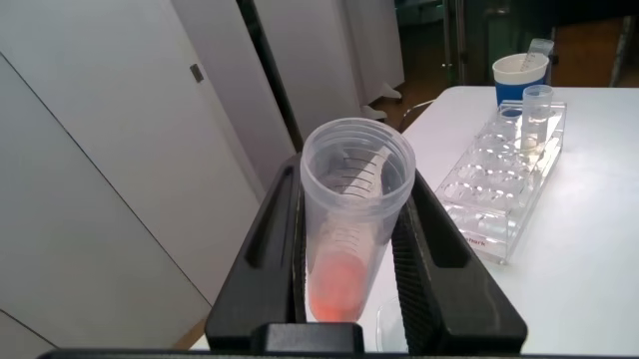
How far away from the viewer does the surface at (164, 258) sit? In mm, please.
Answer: 1138 mm
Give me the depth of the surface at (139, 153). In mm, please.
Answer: 923 mm
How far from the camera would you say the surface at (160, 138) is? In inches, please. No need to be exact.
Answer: 35 in
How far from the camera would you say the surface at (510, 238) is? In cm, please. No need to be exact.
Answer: 35 cm
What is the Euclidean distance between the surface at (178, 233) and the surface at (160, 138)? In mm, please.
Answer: 364 mm
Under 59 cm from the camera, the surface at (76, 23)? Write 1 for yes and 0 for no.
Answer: 0
